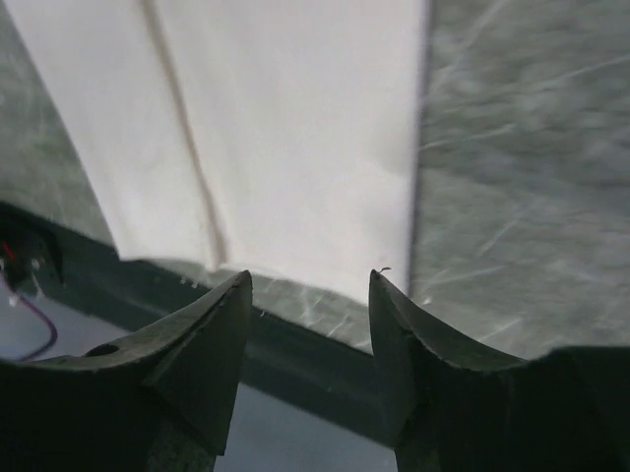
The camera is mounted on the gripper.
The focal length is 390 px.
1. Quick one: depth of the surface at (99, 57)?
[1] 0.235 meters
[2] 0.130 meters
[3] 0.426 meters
[1] 0.235 meters
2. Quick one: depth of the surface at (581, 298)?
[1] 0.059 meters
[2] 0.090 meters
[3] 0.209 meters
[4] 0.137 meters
[3] 0.209 meters
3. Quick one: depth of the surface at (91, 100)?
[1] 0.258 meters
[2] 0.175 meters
[1] 0.258 meters
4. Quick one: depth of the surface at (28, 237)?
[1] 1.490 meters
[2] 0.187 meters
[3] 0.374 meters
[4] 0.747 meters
[3] 0.374 meters
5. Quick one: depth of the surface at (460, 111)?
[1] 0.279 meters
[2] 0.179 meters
[2] 0.179 meters
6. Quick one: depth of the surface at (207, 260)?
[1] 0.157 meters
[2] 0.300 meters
[2] 0.300 meters
